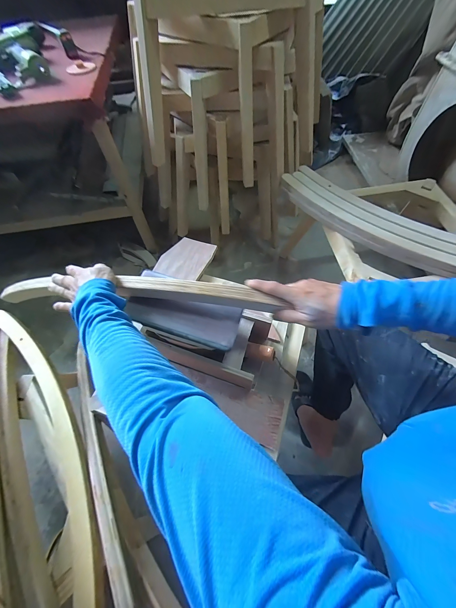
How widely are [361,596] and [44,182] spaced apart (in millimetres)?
1346

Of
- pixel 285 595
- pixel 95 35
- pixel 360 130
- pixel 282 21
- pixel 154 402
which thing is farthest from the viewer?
pixel 360 130

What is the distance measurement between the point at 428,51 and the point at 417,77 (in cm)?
10.3

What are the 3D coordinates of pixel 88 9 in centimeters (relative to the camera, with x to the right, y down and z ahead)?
(-73.4, -155.1, 128.2)

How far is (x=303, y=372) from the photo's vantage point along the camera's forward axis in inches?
37.39

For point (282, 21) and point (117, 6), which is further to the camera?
point (117, 6)

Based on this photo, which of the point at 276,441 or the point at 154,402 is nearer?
the point at 154,402

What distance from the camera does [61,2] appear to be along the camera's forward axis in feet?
4.18

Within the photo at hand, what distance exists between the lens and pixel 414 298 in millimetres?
320

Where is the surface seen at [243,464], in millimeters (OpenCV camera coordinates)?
(10, 106, 161)

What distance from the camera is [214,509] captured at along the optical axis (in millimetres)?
142

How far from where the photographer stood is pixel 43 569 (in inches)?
17.68

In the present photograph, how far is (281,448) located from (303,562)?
0.84m

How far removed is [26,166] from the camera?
1064 mm

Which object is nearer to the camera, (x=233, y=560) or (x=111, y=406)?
(x=233, y=560)

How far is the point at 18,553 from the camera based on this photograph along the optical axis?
42.0 centimetres

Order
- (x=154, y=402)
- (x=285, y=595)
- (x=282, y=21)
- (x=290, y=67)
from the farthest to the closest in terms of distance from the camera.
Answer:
(x=290, y=67) → (x=282, y=21) → (x=154, y=402) → (x=285, y=595)

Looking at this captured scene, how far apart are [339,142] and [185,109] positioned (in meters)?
1.37

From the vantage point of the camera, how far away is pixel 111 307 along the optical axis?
34.8cm

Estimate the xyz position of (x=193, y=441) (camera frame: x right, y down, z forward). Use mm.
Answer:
(-25, 99, 176)

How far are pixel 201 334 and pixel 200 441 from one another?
0.857 feet

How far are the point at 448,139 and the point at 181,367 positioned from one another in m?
1.44

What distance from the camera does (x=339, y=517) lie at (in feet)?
1.16
